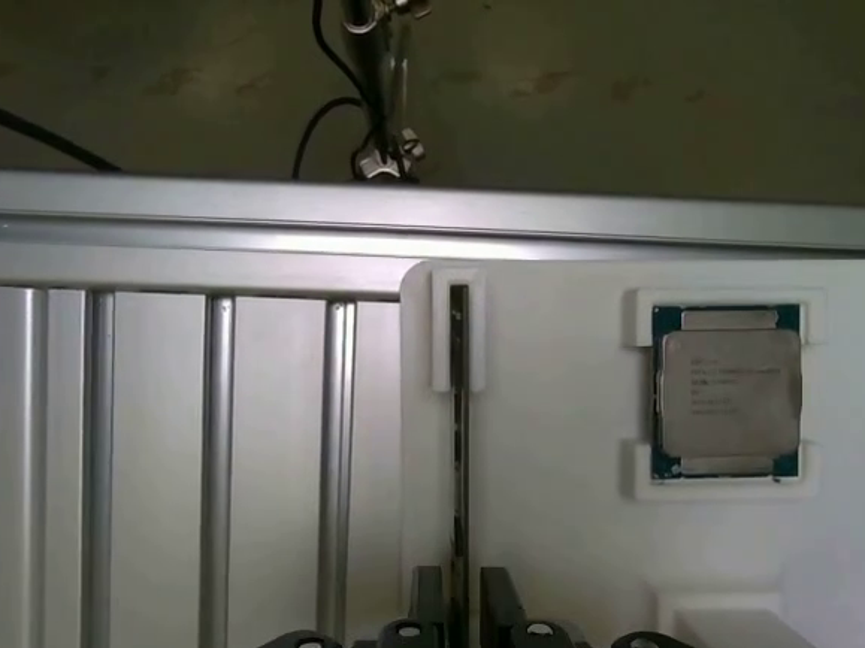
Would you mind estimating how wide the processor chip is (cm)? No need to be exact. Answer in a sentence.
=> That'd be about 4 cm.
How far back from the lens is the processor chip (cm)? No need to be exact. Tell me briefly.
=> Maybe 17 cm.
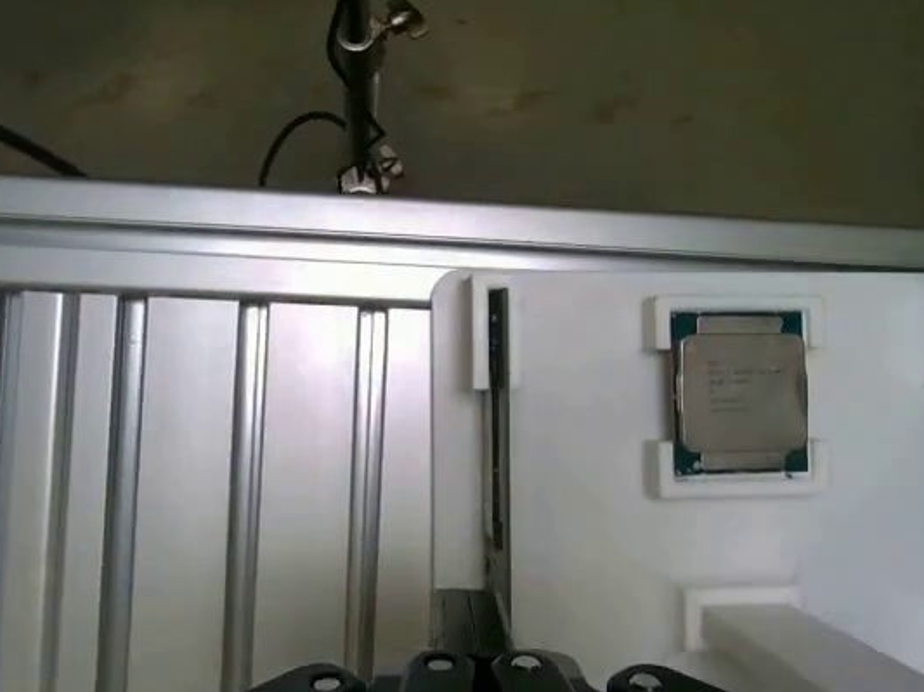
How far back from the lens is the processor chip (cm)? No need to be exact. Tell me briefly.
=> Maybe 22 cm.
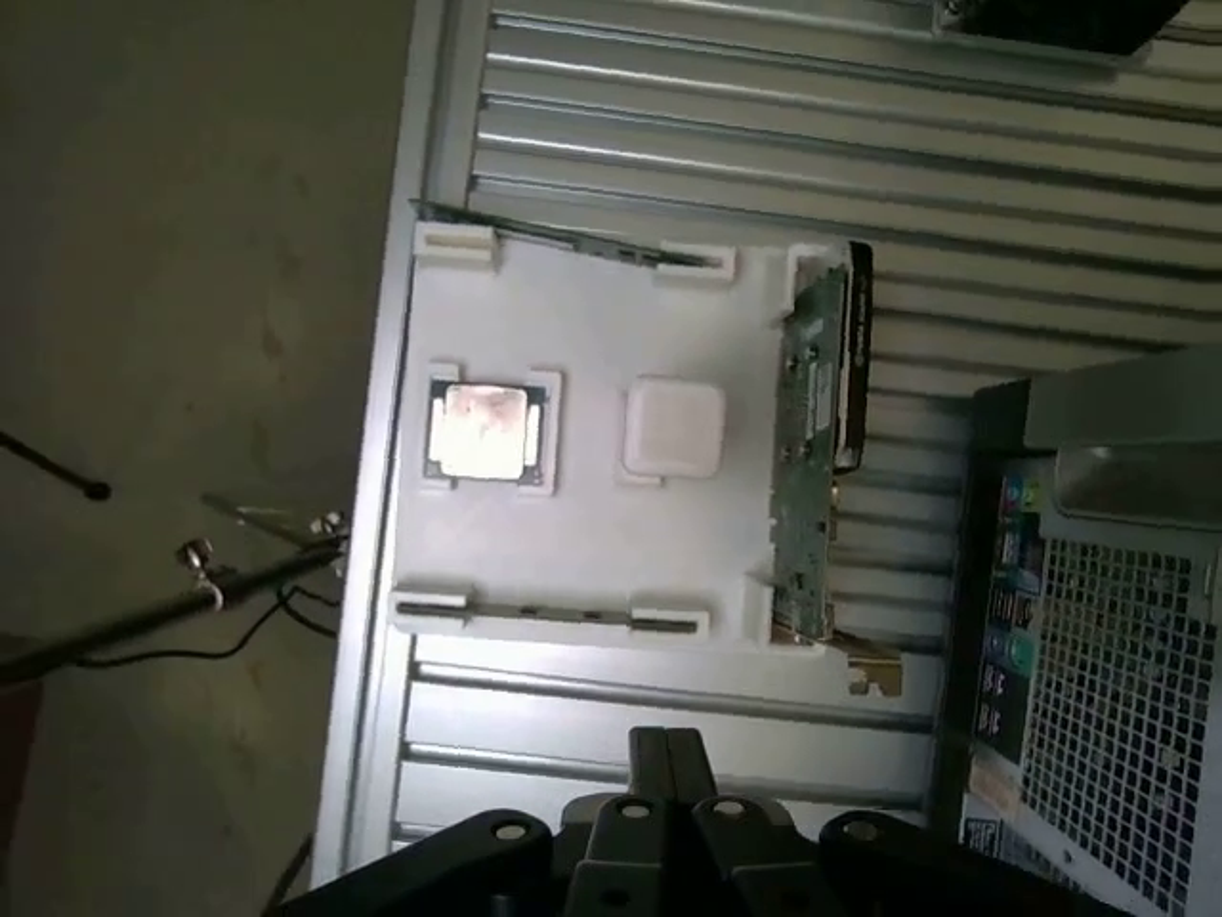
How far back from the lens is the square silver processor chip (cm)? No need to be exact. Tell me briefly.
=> Maybe 34 cm.
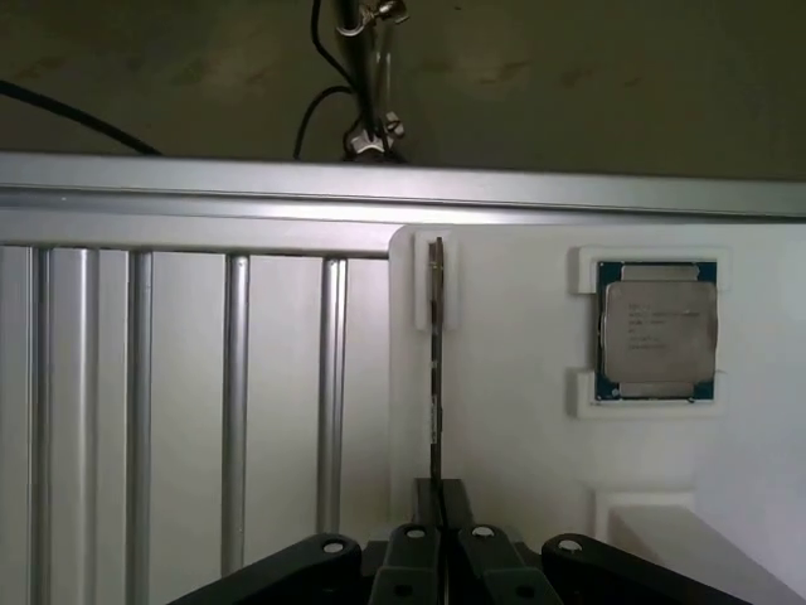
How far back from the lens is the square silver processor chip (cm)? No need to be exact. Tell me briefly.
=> Maybe 18 cm.
